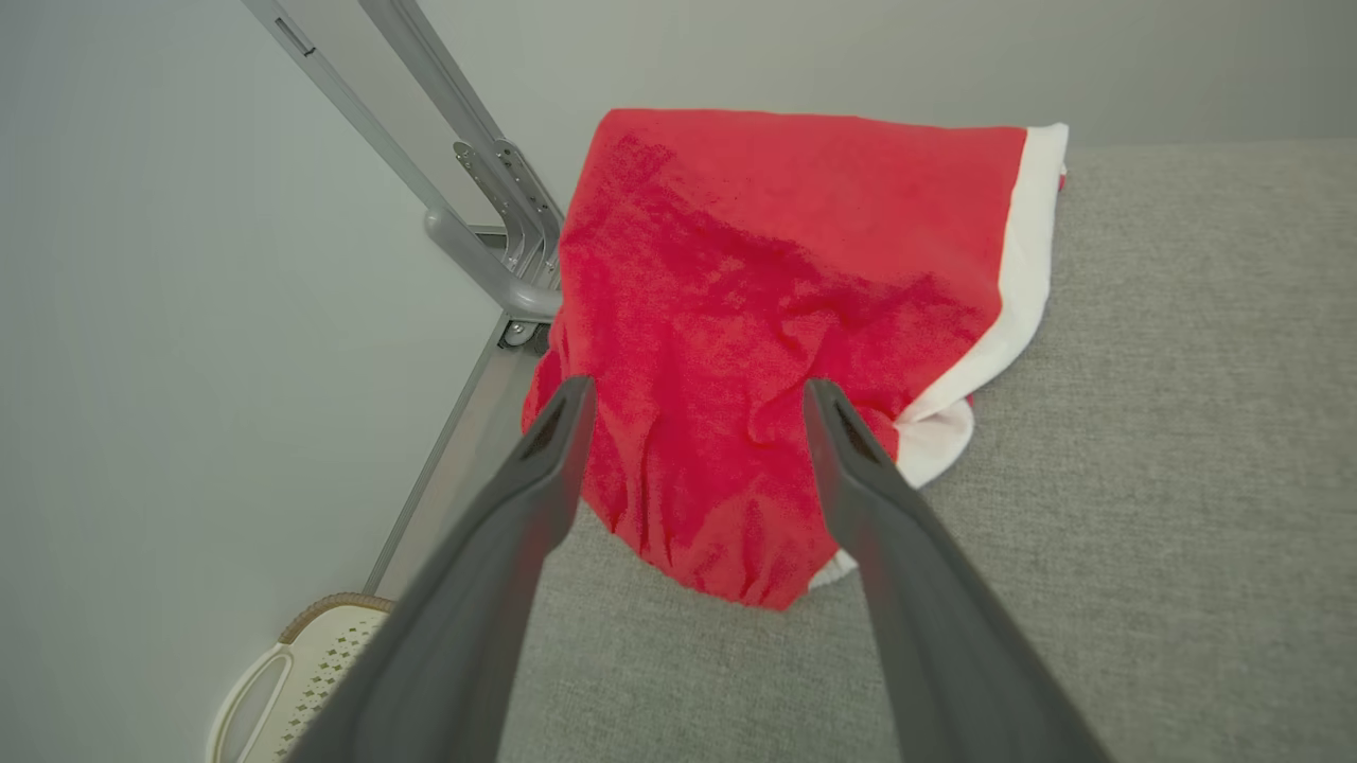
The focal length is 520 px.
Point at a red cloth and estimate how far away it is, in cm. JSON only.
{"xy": [785, 240], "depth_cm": 16.5}
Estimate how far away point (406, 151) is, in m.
0.626
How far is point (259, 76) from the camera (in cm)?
43.0
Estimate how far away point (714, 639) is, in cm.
16.4
